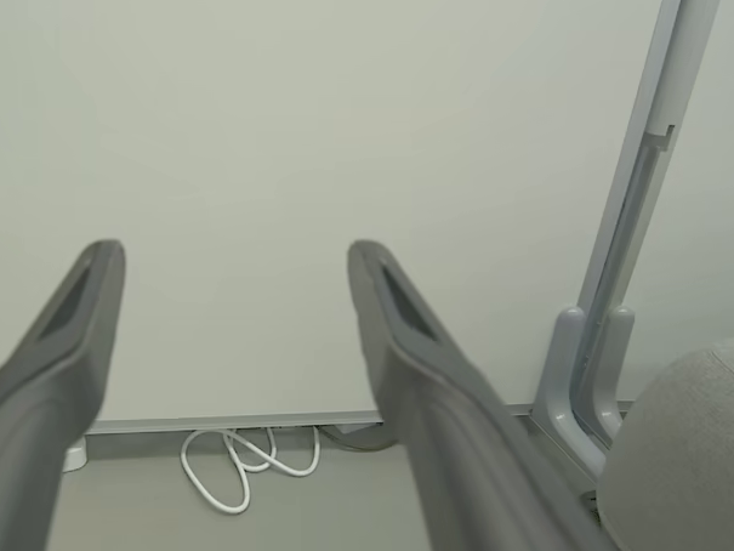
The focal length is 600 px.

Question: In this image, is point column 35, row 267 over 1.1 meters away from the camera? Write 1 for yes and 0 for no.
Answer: 0

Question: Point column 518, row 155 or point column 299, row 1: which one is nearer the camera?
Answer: point column 299, row 1

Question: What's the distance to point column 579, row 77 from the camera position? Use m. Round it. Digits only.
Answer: 0.75

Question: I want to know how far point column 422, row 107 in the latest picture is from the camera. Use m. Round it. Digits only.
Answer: 0.70

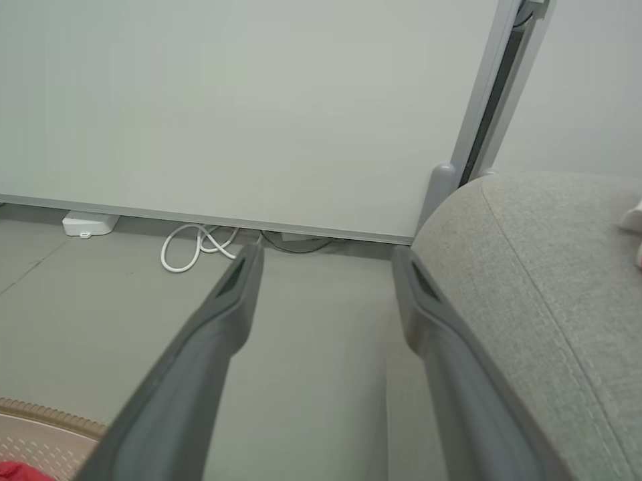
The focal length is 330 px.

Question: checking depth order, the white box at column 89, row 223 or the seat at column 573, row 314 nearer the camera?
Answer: seat

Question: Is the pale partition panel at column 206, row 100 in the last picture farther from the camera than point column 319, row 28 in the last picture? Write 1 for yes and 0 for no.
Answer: 1

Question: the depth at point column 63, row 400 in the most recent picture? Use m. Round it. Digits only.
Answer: 0.43

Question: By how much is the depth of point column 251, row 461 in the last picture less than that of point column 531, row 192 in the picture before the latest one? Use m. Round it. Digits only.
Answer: 0.41

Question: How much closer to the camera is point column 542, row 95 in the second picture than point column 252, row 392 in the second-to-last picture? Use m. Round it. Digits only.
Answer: 0.32

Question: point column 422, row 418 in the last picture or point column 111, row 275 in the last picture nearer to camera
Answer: point column 422, row 418 in the last picture

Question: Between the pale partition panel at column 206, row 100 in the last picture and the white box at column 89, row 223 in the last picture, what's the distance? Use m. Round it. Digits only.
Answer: 0.40

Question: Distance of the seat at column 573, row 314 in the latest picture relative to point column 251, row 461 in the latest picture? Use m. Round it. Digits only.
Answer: 0.39

